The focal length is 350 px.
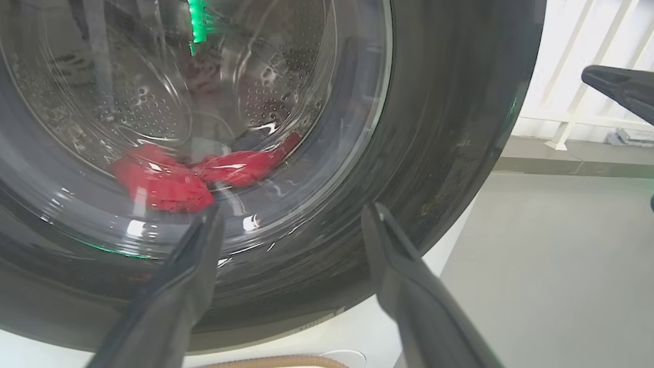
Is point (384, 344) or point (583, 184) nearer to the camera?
point (384, 344)

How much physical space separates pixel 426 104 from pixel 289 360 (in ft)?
1.130

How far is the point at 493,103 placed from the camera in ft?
0.870

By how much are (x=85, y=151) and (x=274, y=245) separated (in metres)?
0.210

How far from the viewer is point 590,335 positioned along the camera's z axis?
79.4 cm

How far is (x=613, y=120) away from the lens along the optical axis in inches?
66.38

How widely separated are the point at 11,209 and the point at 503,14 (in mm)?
379

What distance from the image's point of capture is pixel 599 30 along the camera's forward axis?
1474mm

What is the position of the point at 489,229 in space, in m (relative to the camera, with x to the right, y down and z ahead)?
(0.504, 0.143, 1.126)

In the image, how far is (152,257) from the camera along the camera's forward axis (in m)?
0.300

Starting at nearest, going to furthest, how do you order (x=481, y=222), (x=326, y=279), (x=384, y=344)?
(x=326, y=279)
(x=384, y=344)
(x=481, y=222)

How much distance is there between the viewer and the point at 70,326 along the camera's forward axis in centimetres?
27.3

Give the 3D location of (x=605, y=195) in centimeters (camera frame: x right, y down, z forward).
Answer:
(115.9, 5.0, 152.2)

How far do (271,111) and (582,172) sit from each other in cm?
173.0

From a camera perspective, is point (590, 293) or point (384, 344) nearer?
point (384, 344)

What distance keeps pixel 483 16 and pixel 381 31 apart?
0.225ft

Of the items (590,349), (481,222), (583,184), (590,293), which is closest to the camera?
(590,349)

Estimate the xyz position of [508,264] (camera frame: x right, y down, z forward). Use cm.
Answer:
(49.0, 21.9, 97.9)

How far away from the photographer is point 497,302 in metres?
0.833

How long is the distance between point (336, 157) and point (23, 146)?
0.869ft

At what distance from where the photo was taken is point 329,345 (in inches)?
17.82

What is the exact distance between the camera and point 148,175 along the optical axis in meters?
0.338
